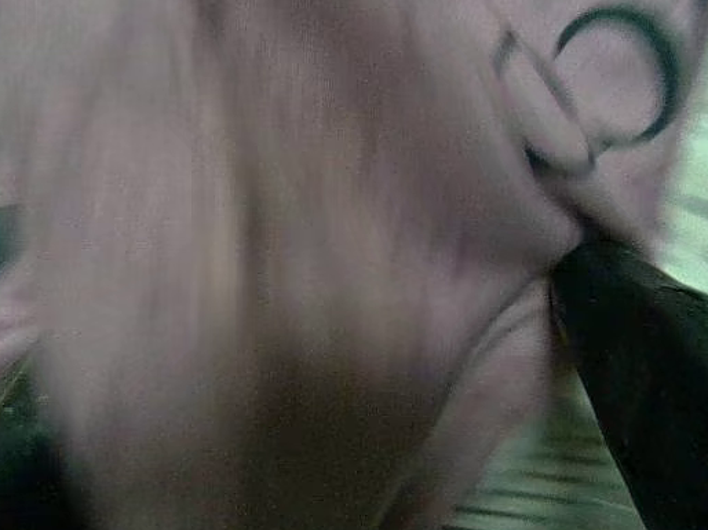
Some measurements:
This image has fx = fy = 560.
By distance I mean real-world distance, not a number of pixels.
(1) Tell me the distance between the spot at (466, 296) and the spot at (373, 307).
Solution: 17 millimeters
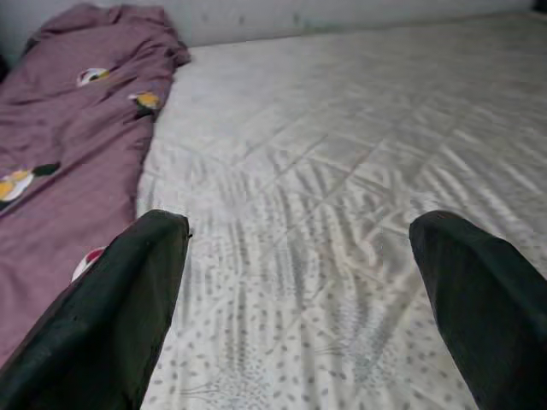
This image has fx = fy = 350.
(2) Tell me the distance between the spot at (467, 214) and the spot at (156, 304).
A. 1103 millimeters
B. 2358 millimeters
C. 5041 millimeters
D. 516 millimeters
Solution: D.
